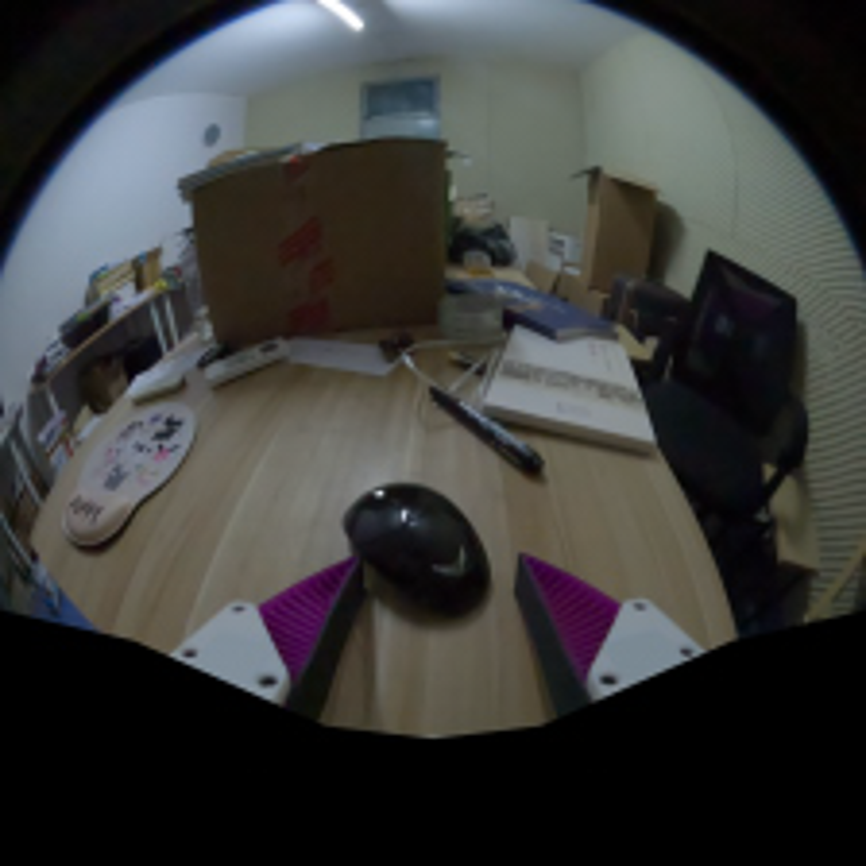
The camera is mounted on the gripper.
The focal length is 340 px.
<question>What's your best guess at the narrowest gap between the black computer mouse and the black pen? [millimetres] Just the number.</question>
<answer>91</answer>
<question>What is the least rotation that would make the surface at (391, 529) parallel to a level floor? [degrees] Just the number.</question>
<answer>24</answer>
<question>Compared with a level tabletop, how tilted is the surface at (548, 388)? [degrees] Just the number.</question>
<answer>3</answer>
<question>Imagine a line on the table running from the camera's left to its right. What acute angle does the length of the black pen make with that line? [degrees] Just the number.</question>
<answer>55</answer>
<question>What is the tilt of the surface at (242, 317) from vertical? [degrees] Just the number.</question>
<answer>2</answer>
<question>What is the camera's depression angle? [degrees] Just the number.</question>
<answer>38</answer>
